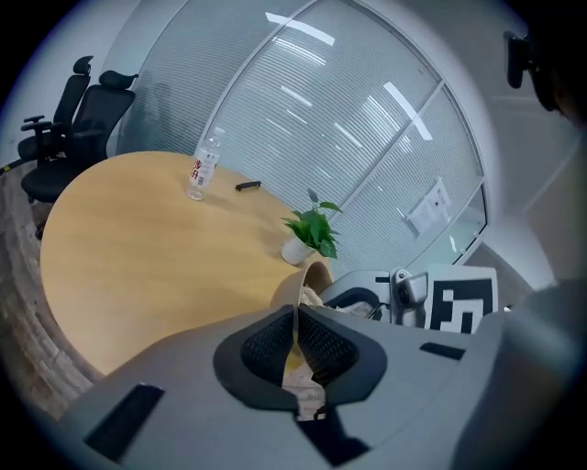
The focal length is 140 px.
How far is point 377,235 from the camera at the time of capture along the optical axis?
1.060m

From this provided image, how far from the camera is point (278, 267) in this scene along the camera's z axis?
1.313ft

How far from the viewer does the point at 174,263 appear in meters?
0.221

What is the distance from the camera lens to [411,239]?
1056 mm

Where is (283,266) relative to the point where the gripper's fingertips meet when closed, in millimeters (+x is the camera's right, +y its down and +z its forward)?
(-35, 40, 307)

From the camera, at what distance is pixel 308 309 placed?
10.0 centimetres

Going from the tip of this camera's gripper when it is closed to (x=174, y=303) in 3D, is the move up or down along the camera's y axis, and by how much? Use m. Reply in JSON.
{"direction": "down", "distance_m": 0.058}

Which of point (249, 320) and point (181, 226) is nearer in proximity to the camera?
point (249, 320)

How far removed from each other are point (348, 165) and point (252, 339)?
3.359ft

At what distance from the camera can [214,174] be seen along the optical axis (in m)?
0.604

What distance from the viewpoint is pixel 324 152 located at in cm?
81.3

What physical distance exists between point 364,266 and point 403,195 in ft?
2.324

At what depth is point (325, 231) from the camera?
0.387 metres

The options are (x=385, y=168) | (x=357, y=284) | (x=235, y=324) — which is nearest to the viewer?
(x=235, y=324)

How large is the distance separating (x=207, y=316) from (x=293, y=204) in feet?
2.855

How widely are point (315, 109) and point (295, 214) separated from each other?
2.586 feet

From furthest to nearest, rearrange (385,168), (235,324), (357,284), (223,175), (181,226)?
(385,168) → (223,175) → (181,226) → (357,284) → (235,324)

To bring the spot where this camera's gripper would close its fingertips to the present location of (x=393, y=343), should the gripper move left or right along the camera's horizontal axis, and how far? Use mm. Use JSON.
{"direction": "right", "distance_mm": 37}

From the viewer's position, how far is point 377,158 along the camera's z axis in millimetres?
802

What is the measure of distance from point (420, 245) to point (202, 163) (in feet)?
5.632

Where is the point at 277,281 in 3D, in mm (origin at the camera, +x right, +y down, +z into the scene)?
(-41, 120, 357)

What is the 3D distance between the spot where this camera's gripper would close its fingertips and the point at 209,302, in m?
0.202

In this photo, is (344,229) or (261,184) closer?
(261,184)

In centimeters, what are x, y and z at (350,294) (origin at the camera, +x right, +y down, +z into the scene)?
(6.7, 6.7, 14.7)

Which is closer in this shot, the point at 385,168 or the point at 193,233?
the point at 193,233

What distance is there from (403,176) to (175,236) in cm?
131.1

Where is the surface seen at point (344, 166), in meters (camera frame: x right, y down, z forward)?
(0.349, -0.471, 0.847)
